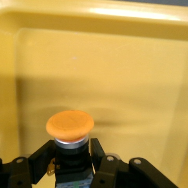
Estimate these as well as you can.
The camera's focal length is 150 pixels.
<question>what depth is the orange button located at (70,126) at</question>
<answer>12.9 centimeters</answer>
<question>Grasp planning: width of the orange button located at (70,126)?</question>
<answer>4.1 centimeters</answer>
